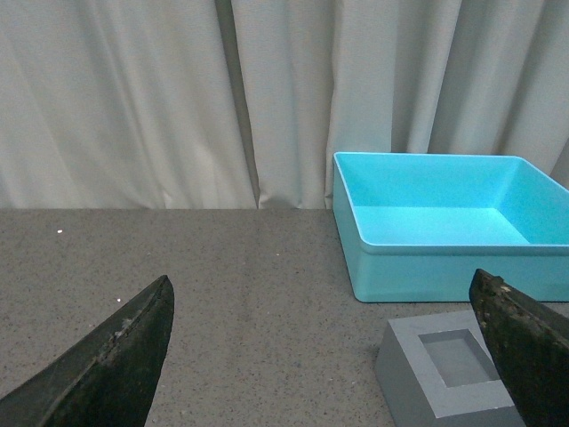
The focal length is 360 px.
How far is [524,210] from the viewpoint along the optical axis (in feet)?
1.90

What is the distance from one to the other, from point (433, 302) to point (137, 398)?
441mm

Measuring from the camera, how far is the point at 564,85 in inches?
21.63

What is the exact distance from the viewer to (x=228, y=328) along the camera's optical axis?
41.4 cm

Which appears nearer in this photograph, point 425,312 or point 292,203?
point 425,312

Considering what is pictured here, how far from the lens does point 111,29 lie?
1.537 feet

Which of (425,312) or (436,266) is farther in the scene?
(425,312)

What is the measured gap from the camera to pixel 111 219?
59.5 centimetres

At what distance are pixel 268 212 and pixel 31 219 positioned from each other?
39.7cm

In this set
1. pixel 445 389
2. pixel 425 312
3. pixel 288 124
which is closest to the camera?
pixel 445 389

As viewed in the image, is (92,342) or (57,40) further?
(57,40)

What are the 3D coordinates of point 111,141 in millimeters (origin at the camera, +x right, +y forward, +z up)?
(-270, 553, 121)

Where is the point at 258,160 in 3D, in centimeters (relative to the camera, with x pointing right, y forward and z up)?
(-4.0, 55.9, 9.2)

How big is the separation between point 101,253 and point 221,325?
23.1 cm

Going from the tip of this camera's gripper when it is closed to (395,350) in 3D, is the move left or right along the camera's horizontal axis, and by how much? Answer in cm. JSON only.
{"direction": "right", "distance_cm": 9.0}

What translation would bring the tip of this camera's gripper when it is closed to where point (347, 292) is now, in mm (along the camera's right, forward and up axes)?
(73, 366, -78)

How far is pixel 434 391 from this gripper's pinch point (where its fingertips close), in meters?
0.23

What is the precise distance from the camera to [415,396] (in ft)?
0.94

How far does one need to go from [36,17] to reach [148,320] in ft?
1.78

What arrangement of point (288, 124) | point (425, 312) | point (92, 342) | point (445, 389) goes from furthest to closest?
point (288, 124), point (425, 312), point (445, 389), point (92, 342)

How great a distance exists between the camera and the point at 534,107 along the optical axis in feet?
1.90

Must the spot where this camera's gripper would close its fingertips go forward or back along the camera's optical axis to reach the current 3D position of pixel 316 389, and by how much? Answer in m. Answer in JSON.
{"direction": "forward", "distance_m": 0.254}

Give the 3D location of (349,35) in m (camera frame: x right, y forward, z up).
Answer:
(0.087, 0.468, 0.243)

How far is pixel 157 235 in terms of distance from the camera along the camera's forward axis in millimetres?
561

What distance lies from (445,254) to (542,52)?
0.40 m

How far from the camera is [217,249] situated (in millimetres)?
537

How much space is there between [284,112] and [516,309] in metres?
0.48
